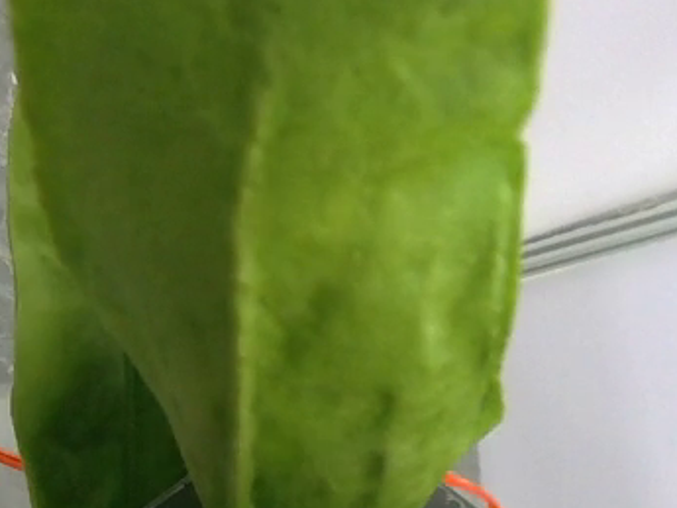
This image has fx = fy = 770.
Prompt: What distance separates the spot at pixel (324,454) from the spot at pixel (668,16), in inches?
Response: 28.2in.

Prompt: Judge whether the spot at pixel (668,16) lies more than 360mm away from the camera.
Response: Yep.

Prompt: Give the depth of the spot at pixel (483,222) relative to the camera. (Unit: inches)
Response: 2.4in.

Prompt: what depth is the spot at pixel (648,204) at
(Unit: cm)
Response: 89.7cm.

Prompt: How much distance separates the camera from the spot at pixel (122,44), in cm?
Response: 6.0cm.

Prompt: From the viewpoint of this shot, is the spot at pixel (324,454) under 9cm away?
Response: Yep.

